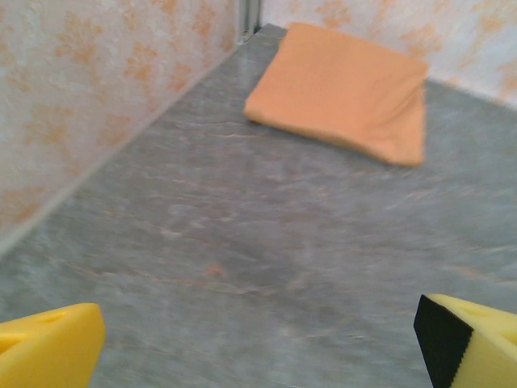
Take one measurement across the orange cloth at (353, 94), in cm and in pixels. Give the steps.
Physical size: about 20.6 cm
Opposite edges: (268, 68), (424, 116)
Size in pixels = sqrt((424 - 268)^2 + (116 - 68)^2) = 163 px
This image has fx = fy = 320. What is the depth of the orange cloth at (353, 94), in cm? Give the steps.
Depth = focal length * physical size / size in pixels = 320 * 20.6 / 163 = 40.4 cm
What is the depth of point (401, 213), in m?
0.334
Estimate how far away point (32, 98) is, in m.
0.303
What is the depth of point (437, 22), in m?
0.449
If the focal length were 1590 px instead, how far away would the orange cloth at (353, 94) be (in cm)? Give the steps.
Depth = focal length * physical size / size in pixels = 1590 * 20.6 / 163 = 200.9 cm
